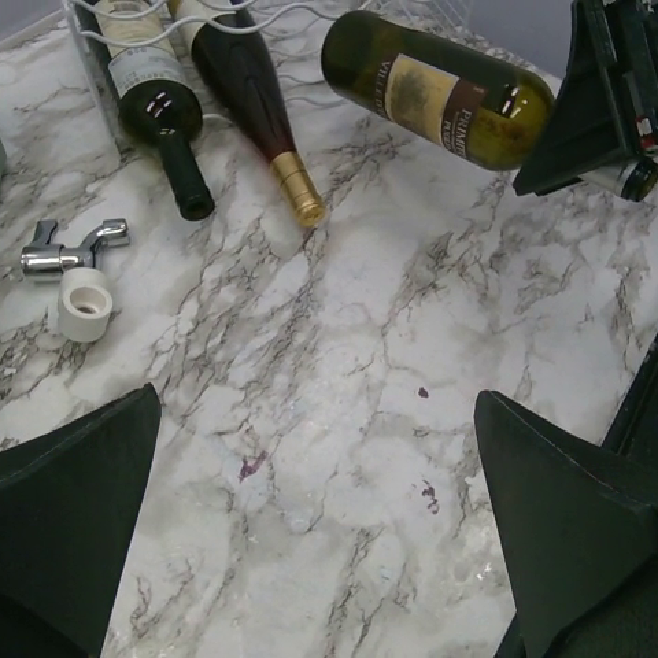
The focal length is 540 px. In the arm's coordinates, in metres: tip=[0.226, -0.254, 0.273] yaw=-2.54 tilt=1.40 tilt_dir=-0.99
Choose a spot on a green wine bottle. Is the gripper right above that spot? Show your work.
Green wine bottle: at (468, 102)
Spot straight below the gripper: (294, 549)
Error right in the picture ≈ 0.110 m
Error up in the picture ≈ 0.280 m
Picture right, in the arm's axes = (cos(yaw), sin(yaw)) = (cos(-2.54), sin(-2.54)) = (-0.824, -0.566)
Picture up, in the arm's axes = (-sin(yaw), cos(yaw)) = (0.566, -0.824)
Move = error right × picture right + error up × picture up = 0.110 × (-0.824, -0.566) + 0.280 × (0.566, -0.824) = (0.068, -0.293) m
New position = tip + move = (0.226, -0.254) + (0.068, -0.293) = (0.294, -0.547) m
Length of the move = √(0.068² + (-0.293)²) = 0.301 m
Lined up (within 0.02 m)? 0.301 ≥ 0.02, so no
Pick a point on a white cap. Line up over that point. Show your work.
White cap: at (84, 295)
Spot straight below the gripper: (294, 549)
Error right in the picture ≈ -0.162 m
Error up in the picture ≈ 0.165 m
Picture right, in the arm's axes = (cos(yaw), sin(yaw)) = (cos(-2.54), sin(-2.54)) = (-0.824, -0.566)
Picture up, in the arm's axes = (-sin(yaw), cos(yaw)) = (0.566, -0.824)
Move = error right × picture right + error up × picture up = -0.162 × (-0.824, -0.566) + 0.165 × (0.566, -0.824) = (0.227, -0.044) m
New position = tip + move = (0.226, -0.254) + (0.227, -0.044) = (0.453, -0.298) m
Length of the move = √(0.227² + (-0.044)²) = 0.231 m
Already lined up (within 0.02 m)? 0.231 ≥ 0.02, so no
